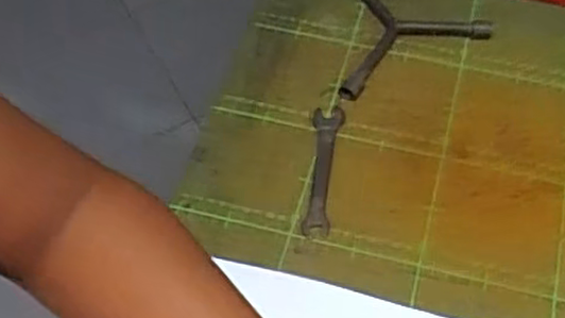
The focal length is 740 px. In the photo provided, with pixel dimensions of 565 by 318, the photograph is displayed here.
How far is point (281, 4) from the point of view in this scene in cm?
71.3

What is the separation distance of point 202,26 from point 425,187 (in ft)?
4.748

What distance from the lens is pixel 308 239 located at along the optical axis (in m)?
0.572

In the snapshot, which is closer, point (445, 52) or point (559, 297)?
point (559, 297)

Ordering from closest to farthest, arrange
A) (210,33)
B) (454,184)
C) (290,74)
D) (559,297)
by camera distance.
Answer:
(559,297) < (454,184) < (290,74) < (210,33)

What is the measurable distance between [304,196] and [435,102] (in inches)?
5.78

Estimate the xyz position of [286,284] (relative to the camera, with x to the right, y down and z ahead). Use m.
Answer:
(0.003, 0.093, 0.553)

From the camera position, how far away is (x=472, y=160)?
0.608 m

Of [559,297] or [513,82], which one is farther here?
[513,82]

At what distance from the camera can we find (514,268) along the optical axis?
552mm

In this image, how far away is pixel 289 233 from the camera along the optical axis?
57.4 cm

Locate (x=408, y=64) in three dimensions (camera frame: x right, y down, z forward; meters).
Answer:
(0.114, -0.085, 0.669)

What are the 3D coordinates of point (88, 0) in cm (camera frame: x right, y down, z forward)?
(-52.1, -42.6, 204.3)

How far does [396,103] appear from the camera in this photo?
63.9 cm

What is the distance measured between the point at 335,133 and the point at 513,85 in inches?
6.66

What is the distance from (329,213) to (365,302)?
0.254 ft

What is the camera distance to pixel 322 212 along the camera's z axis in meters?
0.582

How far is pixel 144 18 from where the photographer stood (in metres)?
1.995

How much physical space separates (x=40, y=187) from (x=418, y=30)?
0.410 metres

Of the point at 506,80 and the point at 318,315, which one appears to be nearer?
the point at 318,315

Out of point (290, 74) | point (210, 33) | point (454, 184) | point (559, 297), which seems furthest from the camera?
point (210, 33)

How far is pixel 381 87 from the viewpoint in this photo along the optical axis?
0.650 metres

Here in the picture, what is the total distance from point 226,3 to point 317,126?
1367 millimetres
